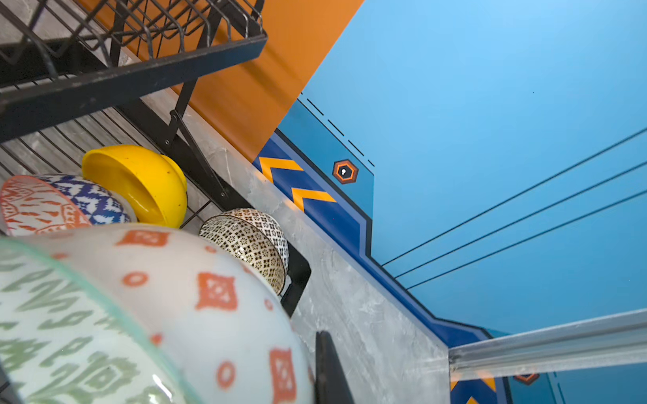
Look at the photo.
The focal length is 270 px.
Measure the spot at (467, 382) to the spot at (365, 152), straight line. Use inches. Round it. 20
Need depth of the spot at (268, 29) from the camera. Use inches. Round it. 15
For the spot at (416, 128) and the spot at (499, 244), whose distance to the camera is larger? spot at (499, 244)
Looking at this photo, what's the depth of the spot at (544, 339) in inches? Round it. 20
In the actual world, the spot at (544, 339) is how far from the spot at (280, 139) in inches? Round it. 22
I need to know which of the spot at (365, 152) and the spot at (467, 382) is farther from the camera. spot at (467, 382)
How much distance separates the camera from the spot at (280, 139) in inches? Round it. 18
